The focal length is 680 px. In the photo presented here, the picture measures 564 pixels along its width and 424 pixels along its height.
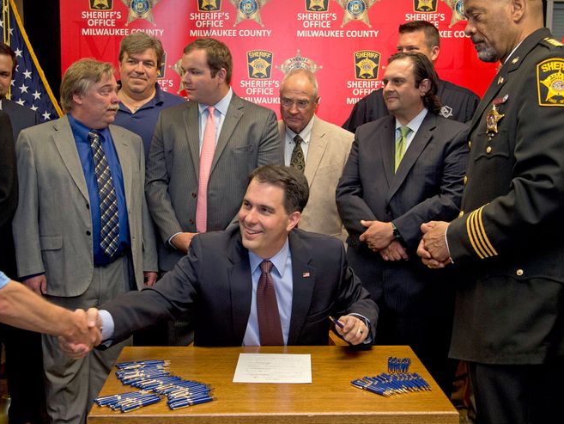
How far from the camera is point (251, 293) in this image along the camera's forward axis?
2.53 m

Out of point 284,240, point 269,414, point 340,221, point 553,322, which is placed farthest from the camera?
point 340,221

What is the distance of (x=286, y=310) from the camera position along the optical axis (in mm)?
2593

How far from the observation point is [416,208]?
3.32m

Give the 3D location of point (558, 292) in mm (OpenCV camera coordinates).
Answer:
(894, 261, 2229)

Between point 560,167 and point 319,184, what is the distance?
1838 millimetres

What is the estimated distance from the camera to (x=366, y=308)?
8.61 ft

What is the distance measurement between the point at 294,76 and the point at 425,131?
0.90 m

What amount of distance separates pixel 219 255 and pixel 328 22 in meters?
2.87

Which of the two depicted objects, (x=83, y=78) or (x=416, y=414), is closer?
(x=416, y=414)

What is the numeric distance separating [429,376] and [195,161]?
1.92 meters

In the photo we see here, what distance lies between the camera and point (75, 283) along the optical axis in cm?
332

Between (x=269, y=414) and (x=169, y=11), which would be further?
(x=169, y=11)

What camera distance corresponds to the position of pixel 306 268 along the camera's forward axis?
2.62 m

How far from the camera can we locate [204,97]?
3.76 meters

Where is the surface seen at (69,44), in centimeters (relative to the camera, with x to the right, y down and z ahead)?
(-154, -121, 492)

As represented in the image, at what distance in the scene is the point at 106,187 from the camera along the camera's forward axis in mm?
3415

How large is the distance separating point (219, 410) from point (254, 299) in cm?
72

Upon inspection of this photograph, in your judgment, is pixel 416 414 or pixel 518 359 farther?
pixel 518 359

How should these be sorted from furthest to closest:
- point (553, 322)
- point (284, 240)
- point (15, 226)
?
1. point (15, 226)
2. point (284, 240)
3. point (553, 322)

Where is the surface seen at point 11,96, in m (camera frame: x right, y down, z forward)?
(-1.91, -0.81, 4.80)

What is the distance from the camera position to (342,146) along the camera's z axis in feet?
12.9

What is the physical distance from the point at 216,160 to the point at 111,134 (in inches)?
22.4
